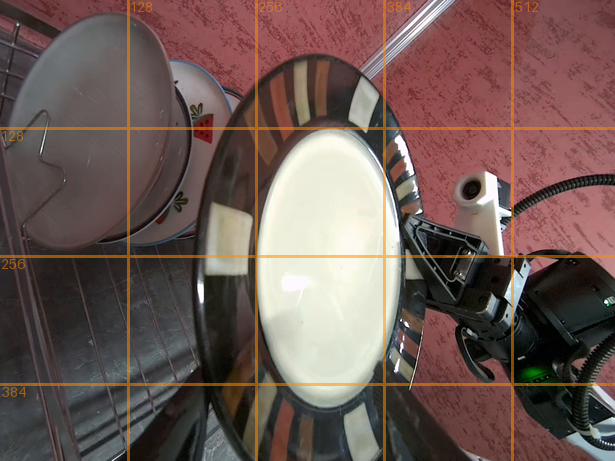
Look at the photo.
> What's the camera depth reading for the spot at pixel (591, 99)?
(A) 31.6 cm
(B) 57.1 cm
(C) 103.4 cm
B
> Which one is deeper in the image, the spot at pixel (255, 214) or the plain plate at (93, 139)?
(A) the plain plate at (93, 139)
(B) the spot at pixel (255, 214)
A
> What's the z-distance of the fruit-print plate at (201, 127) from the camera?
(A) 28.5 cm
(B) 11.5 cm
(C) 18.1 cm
A
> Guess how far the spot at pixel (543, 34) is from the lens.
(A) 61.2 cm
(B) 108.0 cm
A
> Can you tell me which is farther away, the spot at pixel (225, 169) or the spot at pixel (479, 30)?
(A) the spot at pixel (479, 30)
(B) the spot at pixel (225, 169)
A
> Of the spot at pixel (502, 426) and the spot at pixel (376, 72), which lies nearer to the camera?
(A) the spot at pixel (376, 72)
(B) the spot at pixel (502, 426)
B
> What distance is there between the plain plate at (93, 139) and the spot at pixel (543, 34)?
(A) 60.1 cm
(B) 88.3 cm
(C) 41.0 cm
B
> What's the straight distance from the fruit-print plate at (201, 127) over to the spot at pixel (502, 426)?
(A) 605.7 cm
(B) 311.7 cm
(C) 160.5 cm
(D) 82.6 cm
D
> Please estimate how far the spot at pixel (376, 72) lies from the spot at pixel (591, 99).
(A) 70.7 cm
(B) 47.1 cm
B
